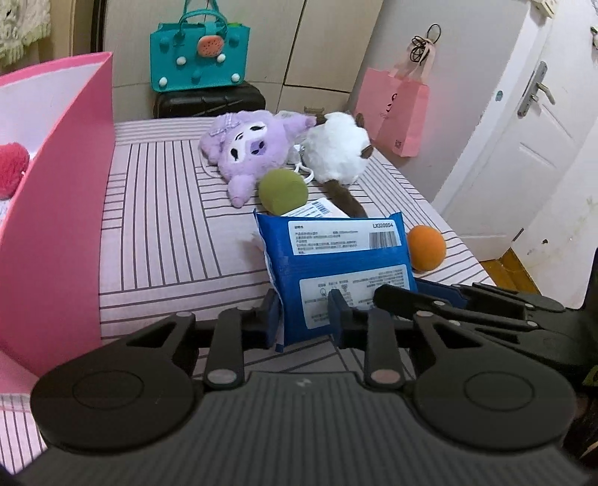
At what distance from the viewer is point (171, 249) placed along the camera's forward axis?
192 mm

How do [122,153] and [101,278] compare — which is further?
[122,153]

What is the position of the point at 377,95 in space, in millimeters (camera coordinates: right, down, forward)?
(283, -504, 928)

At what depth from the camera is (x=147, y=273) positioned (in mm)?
172

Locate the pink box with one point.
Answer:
[56,224]

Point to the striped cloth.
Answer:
(168, 224)

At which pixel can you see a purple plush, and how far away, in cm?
(247, 150), 24.6 cm

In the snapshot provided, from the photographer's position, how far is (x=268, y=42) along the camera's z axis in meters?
0.86

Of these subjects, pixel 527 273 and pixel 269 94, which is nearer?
pixel 269 94

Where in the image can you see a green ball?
[283, 191]

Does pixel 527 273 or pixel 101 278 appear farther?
pixel 527 273

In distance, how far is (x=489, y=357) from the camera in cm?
6.0

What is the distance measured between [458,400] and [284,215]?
0.642 ft

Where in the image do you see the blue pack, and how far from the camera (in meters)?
[336, 273], 0.174 meters

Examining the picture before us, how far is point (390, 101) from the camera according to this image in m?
0.89

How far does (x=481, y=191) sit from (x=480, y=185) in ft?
0.13

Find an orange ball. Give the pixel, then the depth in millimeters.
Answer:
(426, 248), 229 millimeters

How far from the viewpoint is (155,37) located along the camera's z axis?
0.55 m

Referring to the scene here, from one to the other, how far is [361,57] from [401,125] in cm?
47.3

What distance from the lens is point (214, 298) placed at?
0.575ft

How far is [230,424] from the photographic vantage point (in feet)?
0.14

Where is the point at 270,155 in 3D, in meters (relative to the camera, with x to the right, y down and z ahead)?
(-0.029, -0.069, 0.248)

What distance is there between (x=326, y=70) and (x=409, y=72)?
380 millimetres
